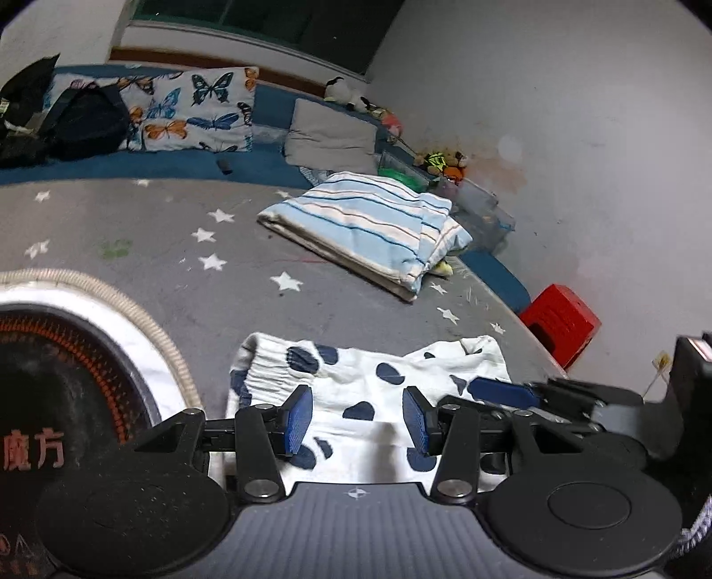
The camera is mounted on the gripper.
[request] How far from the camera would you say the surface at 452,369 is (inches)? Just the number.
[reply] 9.4
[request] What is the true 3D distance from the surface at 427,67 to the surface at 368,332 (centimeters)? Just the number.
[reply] 250.8
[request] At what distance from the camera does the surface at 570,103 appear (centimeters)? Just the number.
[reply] 124.5
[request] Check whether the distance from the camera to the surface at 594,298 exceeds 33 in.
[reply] Yes.
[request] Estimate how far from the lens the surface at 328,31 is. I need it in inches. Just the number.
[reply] 77.8
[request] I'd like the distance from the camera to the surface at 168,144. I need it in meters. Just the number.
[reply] 1.173
